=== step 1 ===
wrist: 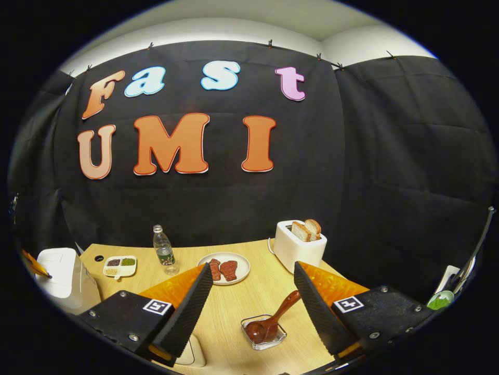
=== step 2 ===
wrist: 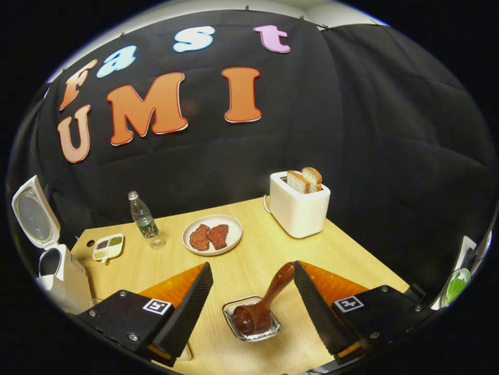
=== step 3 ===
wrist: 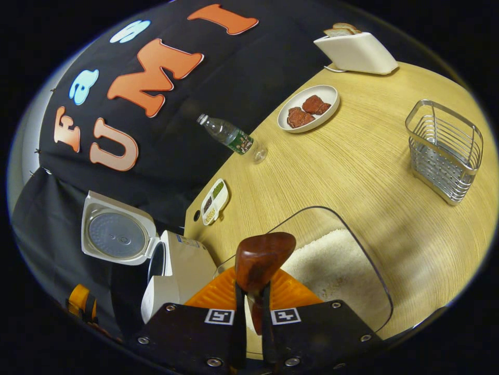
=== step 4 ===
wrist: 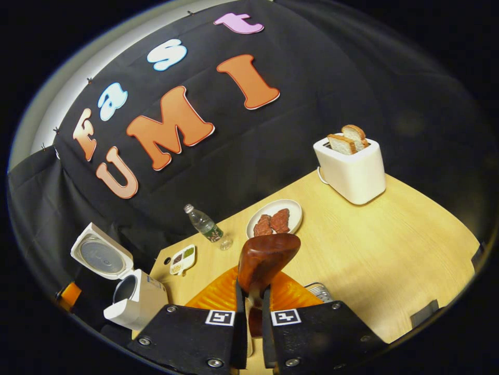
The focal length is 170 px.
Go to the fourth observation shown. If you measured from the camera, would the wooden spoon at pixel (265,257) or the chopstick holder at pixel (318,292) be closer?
wooden spoon
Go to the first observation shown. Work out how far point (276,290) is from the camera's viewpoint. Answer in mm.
437
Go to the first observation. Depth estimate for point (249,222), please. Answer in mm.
860
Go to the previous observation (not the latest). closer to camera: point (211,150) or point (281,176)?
point (281,176)
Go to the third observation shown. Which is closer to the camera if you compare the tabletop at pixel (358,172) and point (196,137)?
tabletop at pixel (358,172)
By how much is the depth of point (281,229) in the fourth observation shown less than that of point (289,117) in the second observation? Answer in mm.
241
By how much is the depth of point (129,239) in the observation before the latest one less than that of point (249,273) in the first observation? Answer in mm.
140
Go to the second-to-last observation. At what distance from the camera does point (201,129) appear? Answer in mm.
661
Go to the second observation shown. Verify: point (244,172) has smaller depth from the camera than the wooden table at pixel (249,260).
no
